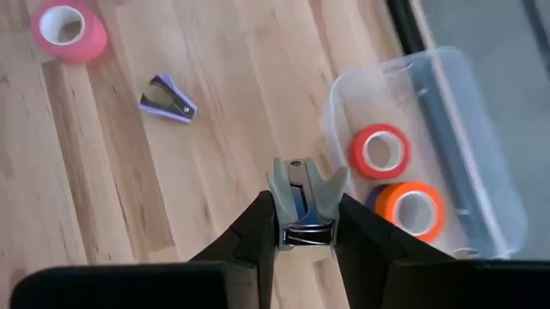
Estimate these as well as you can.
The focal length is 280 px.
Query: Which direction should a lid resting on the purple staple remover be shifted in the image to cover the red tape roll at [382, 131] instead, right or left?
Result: Right
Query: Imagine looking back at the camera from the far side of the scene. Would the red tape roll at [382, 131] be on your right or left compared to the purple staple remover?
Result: Left
